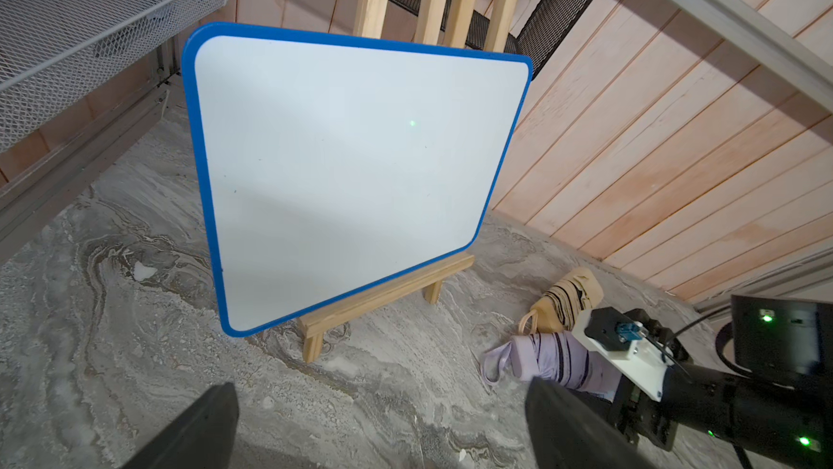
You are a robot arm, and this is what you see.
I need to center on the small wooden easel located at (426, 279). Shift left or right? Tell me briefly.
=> The small wooden easel located at (426, 279)? right.
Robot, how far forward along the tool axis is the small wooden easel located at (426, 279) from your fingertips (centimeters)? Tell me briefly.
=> 21.4 centimeters or so.
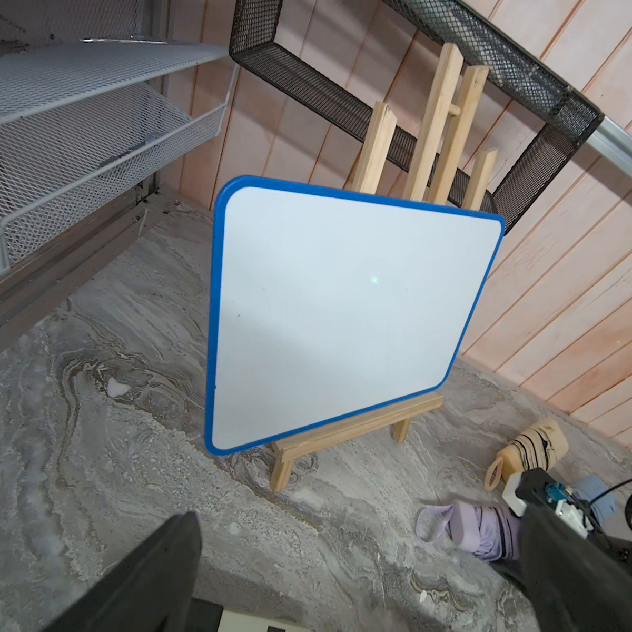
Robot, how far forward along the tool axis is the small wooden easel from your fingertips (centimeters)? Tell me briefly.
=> 22.0 centimeters or so.
